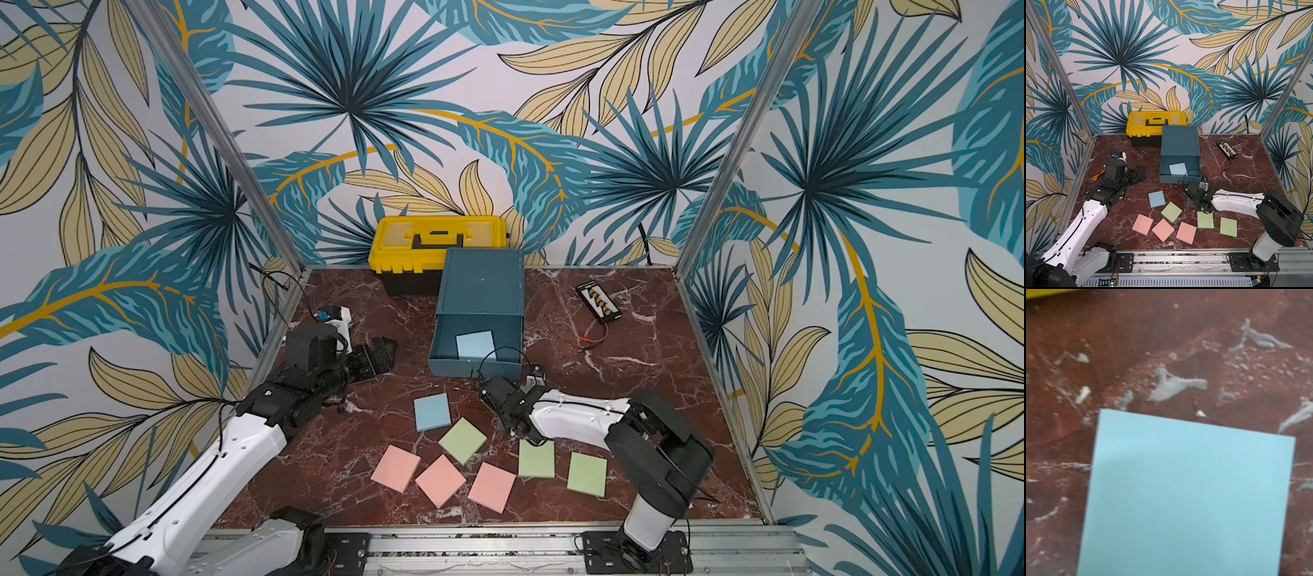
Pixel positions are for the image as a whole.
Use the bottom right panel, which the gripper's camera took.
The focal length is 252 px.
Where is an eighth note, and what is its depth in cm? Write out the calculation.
Pixel: (1185, 529)
Edges: (1085, 514), (1282, 543)
Apparent size = sqrt((1282 - 1085)**2 + (543 - 514)**2) = 199 px
Actual size ~ 7.7 cm
Depth = focal length * actual size / apparent size = 252 * 7.7 / 199 = 9.8 cm
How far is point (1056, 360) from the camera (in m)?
0.11
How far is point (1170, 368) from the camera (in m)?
0.11
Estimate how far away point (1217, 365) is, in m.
0.11
